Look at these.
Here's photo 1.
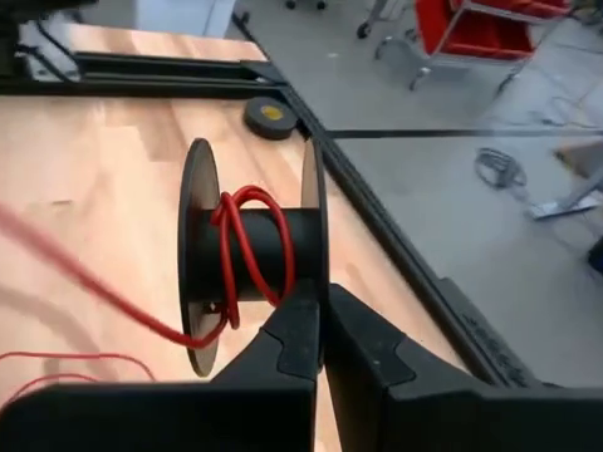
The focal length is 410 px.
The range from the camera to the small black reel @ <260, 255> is 12 centimetres.
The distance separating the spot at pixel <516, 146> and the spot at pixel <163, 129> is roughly 295 centimetres.
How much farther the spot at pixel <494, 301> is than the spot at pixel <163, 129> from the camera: 123 centimetres.
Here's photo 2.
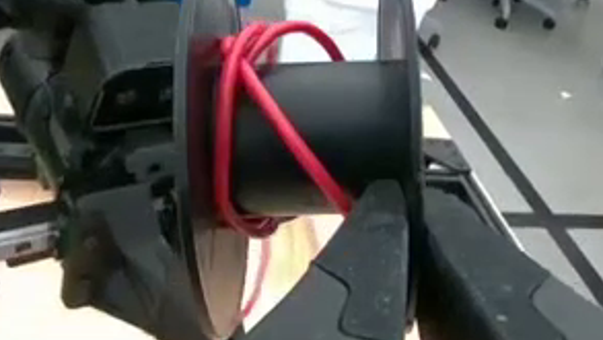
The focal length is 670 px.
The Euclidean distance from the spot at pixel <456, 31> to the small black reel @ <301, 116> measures 333 centimetres.
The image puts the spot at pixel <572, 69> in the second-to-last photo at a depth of 472 centimetres.
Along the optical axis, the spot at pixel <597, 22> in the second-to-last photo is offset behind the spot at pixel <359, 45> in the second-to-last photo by 200 centimetres.
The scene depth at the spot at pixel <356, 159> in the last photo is 12 centimetres.
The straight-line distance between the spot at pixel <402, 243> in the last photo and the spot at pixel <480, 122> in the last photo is 257 centimetres.
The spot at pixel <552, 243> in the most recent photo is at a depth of 201 centimetres.
